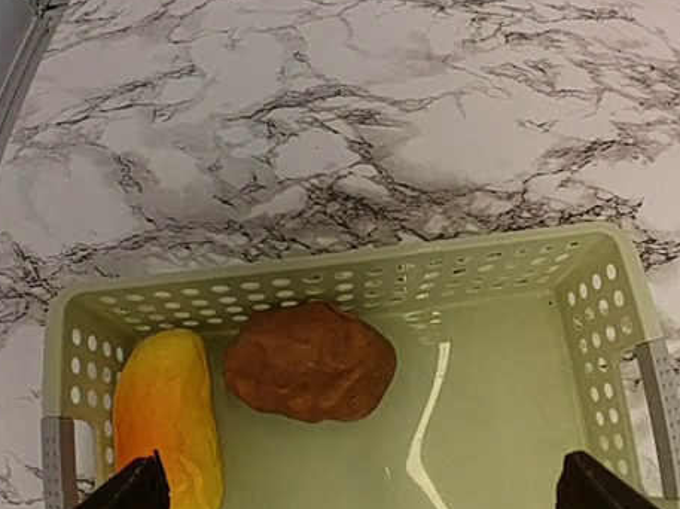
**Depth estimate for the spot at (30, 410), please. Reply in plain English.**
The depth of the spot at (30, 410) is 281 mm.

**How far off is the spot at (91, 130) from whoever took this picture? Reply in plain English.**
The distance between the camera and the spot at (91, 130) comes out to 359 mm.

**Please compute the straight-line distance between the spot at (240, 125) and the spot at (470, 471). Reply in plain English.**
The Euclidean distance from the spot at (240, 125) to the spot at (470, 471) measures 279 mm.

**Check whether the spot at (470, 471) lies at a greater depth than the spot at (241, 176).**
No.

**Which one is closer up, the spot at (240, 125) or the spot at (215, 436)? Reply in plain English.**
Of the two, the spot at (240, 125) and the spot at (215, 436), the one nearest the camera is the spot at (215, 436).

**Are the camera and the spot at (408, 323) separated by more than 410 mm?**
No.

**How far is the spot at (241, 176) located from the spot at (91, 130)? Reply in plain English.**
distance from the spot at (241, 176) to the spot at (91, 130) is roughly 139 mm

